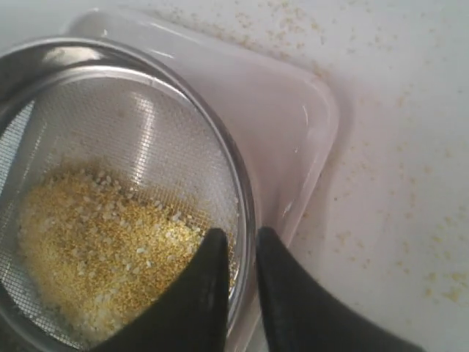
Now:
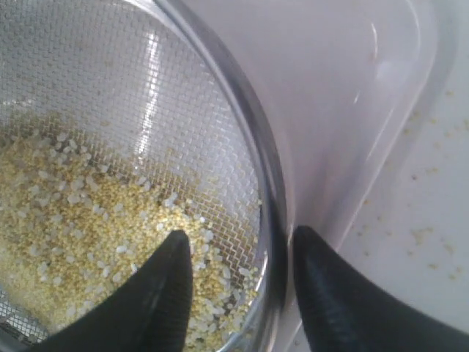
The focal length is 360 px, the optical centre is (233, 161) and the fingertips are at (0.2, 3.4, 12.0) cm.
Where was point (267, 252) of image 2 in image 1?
[242, 250]
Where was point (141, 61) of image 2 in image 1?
[163, 124]
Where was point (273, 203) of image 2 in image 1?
[245, 212]
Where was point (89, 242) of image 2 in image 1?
[116, 246]
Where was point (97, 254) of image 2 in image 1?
[122, 254]
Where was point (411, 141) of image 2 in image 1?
[332, 175]
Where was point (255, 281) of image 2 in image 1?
[233, 270]
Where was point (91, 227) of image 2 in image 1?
[119, 236]
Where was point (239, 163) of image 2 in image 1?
[225, 189]
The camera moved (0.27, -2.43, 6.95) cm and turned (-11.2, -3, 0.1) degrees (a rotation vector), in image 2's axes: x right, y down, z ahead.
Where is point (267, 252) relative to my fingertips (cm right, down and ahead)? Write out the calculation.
In image 1: (242, 250)
Lens distortion: small
Without the rotation = (242, 250) rotated by (11.2, 3, -0.1) degrees = (261, 178)
Shift in y = 178 - 252 = -74 px
Pixels from centre = 178 - 161 = 17 px
Depth = (focal length * move down - pixels from centre * move ahead) / shift = (360 * (-2.43) - 17 * 6.95) / (-74) = (-874.8 - 118.15) / (-74) = -992.95 / (-74) = 13.4 cm
Right of the camera = (x - centre x) * depth / focal length = (267 - 233) * 13.4 / 360 = 1.3 cm
Down from the camera = (y - centre y) * depth / focal length = (252 - 161) * 13.4 / 360 = 3.4 cm
Offset = (right, down, depth) - fingertips = (1.3, 3.4, 13.4) - (0.2, 3.4, 12.0) = (1.1, 0.0, 1.4) cm
If I closed now, would that point be between the fingertips? maybe
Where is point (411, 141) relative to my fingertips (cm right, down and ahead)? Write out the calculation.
In image 1: (332, 175)
Lens distortion: small
Without the rotation = (332, 175) rotated by (11.2, 3, -0.1) degrees = (354, 104)
Shift in x = 354 - 411 = -57 px
Pixels from centre = 354 - 233 = 121 px
Depth = (focal length * move right - pixels from centre * move ahead) / shift = (360 * 0.27 - 121 * 6.95) / (-57) = (97.2 - 840.95) / (-57) = -743.75 / (-57) = 13.0 cm
Right of the camera = (x - centre x) * depth / focal length = (411 - 233) * 13.0 / 360 = 6.4 cm
Down from the camera = (y - centre y) * depth / focal length = (141 - 161) * 13.0 / 360 = -0.7 cm
Offset = (right, down, depth) - fingertips = (6.4, -0.7, 13.0) - (0.2, 3.4, 12.0) = (6.2, -4.1, 1.0) cm
If I closed now, would that point be between the fingertips? no
